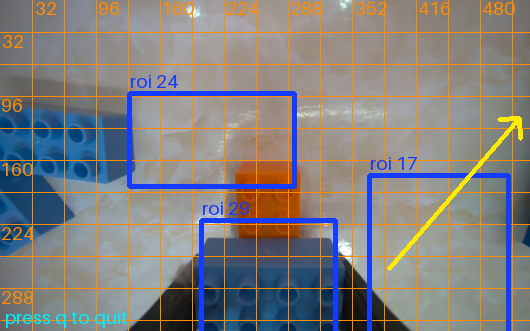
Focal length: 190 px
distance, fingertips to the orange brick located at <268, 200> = 3.3 centimetres
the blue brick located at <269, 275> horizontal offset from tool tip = right by 0.2 centimetres
